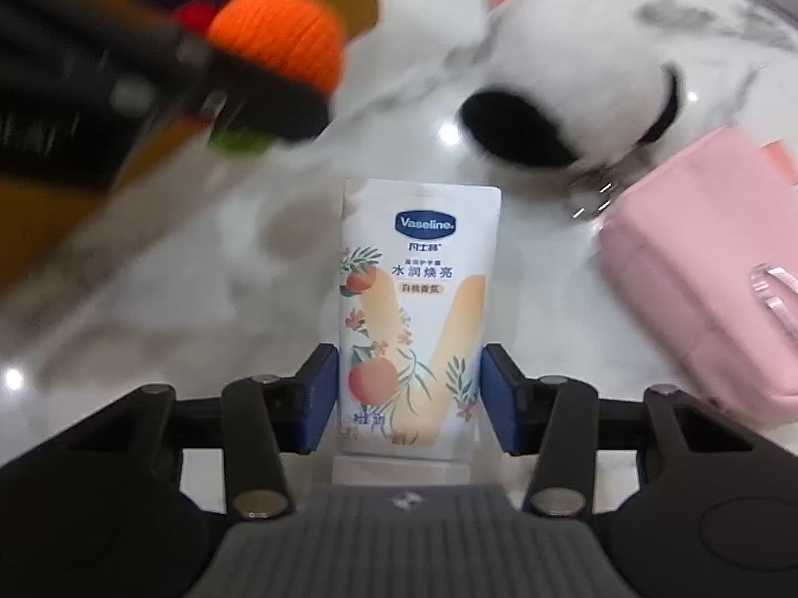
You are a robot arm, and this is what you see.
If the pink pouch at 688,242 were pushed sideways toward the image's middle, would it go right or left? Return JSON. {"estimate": "left"}
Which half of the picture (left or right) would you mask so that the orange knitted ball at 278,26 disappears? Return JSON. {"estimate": "left"}
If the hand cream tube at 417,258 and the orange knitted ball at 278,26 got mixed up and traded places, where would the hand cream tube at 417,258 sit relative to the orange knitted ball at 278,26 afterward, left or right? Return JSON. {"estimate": "left"}
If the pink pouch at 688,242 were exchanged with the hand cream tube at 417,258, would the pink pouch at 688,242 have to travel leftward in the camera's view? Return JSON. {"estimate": "yes"}
